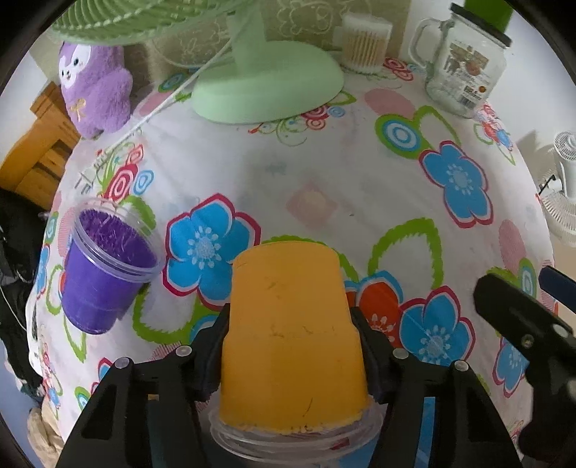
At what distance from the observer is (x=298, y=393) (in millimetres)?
62

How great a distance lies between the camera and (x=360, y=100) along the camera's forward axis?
0.18m

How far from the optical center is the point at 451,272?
0.13 metres

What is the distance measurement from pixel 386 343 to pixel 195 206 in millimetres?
155

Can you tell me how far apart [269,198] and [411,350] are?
0.475ft

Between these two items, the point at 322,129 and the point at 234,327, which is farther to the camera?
the point at 322,129

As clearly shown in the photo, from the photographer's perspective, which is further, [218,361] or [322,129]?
[322,129]

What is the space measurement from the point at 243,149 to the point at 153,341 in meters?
0.17

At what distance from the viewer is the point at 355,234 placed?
143 millimetres

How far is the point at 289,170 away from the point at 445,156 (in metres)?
0.15

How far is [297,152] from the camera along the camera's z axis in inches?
6.45

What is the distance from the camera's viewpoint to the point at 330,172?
0.16 metres

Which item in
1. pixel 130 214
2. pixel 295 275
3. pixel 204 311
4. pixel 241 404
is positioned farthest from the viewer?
pixel 130 214

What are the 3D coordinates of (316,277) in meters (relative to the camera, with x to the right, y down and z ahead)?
(0.011, 0.011, 0.087)

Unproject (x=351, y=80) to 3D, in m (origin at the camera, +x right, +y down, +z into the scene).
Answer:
(0.070, -0.194, 0.190)

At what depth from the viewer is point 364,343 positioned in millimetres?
82

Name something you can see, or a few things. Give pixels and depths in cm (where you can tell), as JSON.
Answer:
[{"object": "purple cup", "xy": [102, 277]}, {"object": "orange cup", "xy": [292, 334], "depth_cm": 7.3}, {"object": "tabletop", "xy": [324, 172], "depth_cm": 15.7}]

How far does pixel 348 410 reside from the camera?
0.199 feet
